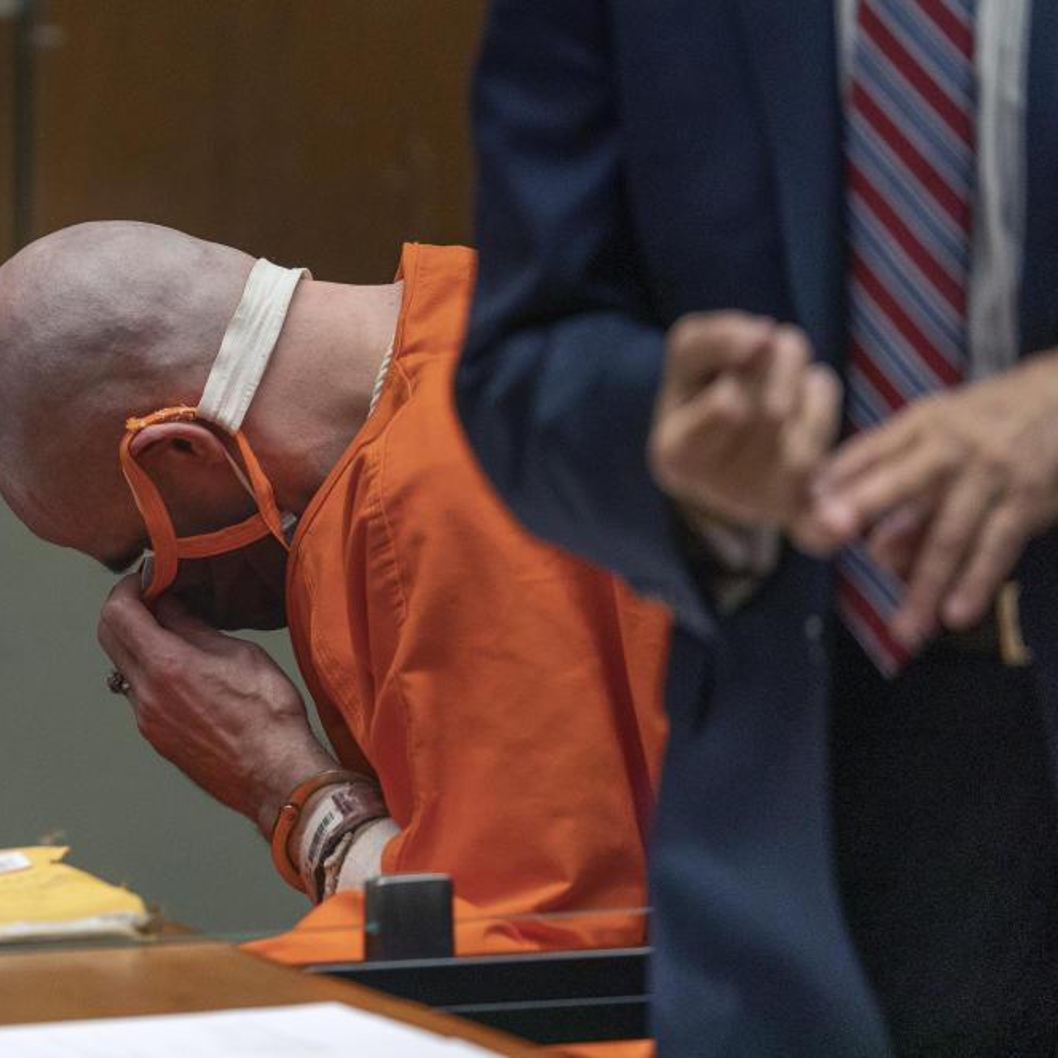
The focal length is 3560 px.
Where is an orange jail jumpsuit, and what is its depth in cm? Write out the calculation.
Pixel: (473, 666)
Edge pixels: (409, 244), (543, 947)
Size in the image = sqrt((543 - 409)^2 + (947 - 244)^2) = 716 px
True size: about 38.8 cm
Distance from the camera = focal length * true size / size in the image = 3560 * 38.8 / 716 = 192.9 cm
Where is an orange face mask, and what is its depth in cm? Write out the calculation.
Pixel: (225, 415)
Edge pixels: (155, 597), (273, 265)
Size in the image = sqrt((273 - 155)^2 + (597 - 265)^2) = 352 px
True size: about 20.4 cm
Distance from the camera = focal length * true size / size in the image = 3560 * 20.4 / 352 = 206.3 cm
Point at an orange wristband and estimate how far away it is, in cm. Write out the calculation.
Pixel: (296, 813)
Edge pixels: (276, 870), (332, 768)
Size in the image = sqrt((332 - 276)^2 + (870 - 768)^2) = 116 px
True size: about 6.7 cm
Distance from the camera = focal length * true size / size in the image = 3560 * 6.7 / 116 = 205.6 cm
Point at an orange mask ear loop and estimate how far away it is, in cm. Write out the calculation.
Pixel: (161, 513)
Edge pixels: (122, 447), (286, 546)
Size in the image = sqrt((286 - 122)^2 + (546 - 447)^2) = 192 px
True size: about 11.2 cm
Distance from the camera = focal length * true size / size in the image = 3560 * 11.2 / 192 = 207.7 cm
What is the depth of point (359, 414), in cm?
206.1
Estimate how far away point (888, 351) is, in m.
1.388
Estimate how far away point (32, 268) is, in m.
2.015
